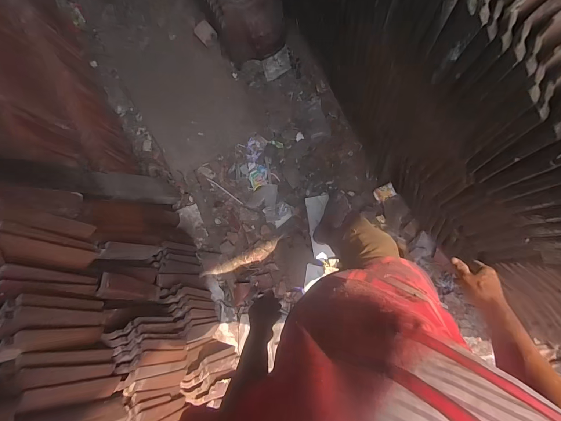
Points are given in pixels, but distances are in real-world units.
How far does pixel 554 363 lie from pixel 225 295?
1.450 metres

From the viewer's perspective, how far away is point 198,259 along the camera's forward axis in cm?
149.1

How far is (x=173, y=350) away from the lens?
115.3 centimetres

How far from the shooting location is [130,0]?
1749 mm

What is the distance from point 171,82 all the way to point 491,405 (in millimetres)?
1714

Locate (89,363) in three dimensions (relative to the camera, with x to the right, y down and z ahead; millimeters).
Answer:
(-571, 457, 878)

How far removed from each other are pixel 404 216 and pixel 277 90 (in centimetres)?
91.4

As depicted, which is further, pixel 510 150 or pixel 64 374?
pixel 64 374

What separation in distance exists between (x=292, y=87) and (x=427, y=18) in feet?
3.283

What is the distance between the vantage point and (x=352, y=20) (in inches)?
35.64

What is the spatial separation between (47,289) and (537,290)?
130.0cm

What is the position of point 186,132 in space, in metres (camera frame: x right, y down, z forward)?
(-0.516, -0.430, 1.612)

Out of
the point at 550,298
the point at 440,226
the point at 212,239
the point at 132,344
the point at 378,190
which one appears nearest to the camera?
the point at 550,298

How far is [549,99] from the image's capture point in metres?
0.472

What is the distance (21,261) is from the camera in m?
0.730

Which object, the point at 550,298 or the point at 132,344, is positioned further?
the point at 132,344

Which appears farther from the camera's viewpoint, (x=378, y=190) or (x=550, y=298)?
(x=378, y=190)

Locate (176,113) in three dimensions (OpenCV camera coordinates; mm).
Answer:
(-558, -520, 1575)

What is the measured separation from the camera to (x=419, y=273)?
0.593m

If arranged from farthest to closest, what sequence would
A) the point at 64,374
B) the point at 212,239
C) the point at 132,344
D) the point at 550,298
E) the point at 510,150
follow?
the point at 212,239 > the point at 132,344 > the point at 64,374 > the point at 550,298 > the point at 510,150

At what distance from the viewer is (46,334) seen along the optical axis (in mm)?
784

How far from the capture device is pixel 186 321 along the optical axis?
1.262m

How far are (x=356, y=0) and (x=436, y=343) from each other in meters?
0.887
